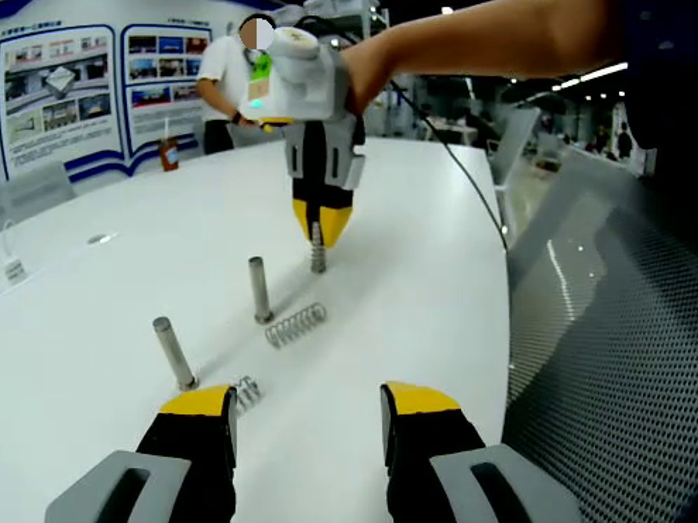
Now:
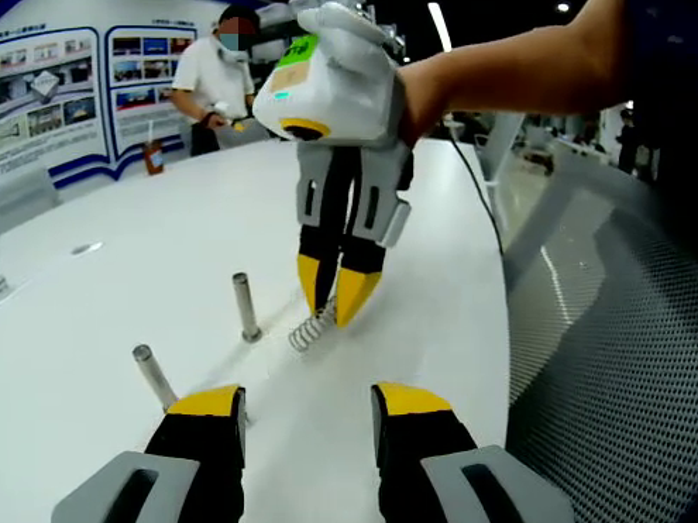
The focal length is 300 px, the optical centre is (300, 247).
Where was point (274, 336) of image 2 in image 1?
[284, 319]
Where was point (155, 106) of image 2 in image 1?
[170, 104]
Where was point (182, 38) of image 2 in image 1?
[197, 38]
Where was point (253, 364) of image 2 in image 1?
[263, 345]
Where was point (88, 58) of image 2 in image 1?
[103, 55]
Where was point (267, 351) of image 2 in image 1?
[277, 333]
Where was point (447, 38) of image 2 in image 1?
hidden
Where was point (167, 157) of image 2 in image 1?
[181, 154]
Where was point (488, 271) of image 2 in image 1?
[492, 269]
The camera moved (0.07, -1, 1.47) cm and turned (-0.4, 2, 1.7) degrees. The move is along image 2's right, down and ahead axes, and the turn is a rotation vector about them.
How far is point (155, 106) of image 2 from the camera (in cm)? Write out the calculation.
In image 1: (170, 104)
Lens distortion: too large to triangulate
Depth ≈ 211.7 cm
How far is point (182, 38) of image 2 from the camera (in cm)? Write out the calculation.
In image 1: (197, 38)
Lens distortion: too large to triangulate
Depth ≈ 208.4 cm
